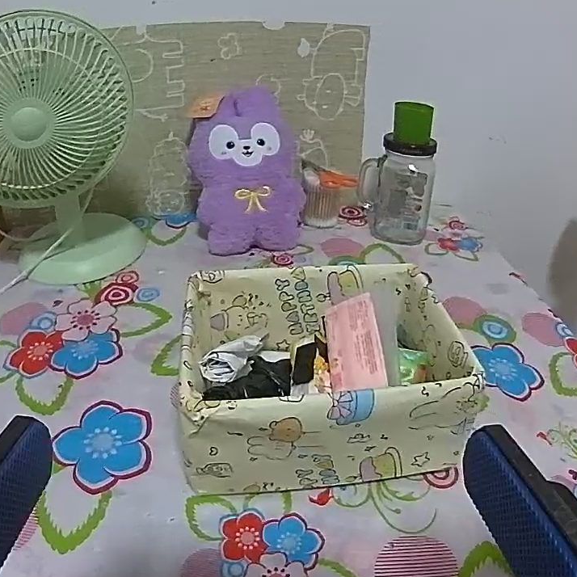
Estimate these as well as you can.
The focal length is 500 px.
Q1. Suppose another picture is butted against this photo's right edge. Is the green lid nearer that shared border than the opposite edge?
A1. yes

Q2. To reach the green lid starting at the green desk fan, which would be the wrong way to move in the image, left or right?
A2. left

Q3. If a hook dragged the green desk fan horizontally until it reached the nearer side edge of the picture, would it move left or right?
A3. left

